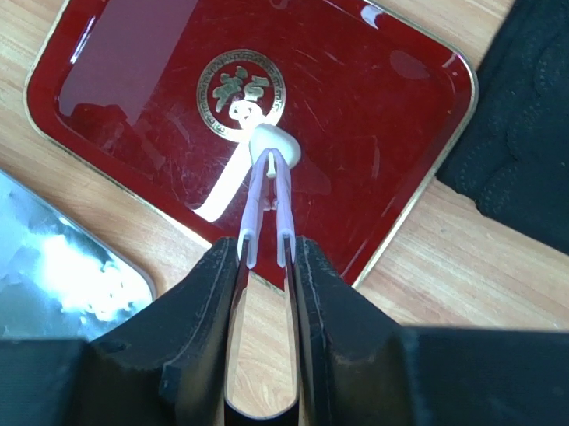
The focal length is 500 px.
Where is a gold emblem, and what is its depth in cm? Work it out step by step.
Pixel: (240, 85)
Opposite edges: (200, 113), (280, 73)
Apparent size = √((280 − 200)² + (113 − 73)²) = 89 px
Actual size ≈ 5.5 cm
Depth = focal length × actual size ÷ apparent size = 500 × 5.5 ÷ 89 = 30.9 cm
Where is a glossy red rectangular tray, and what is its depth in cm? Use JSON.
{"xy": [208, 39], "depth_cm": 30.8}
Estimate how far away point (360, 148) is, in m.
0.296
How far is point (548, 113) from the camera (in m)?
0.271
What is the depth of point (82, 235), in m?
0.332
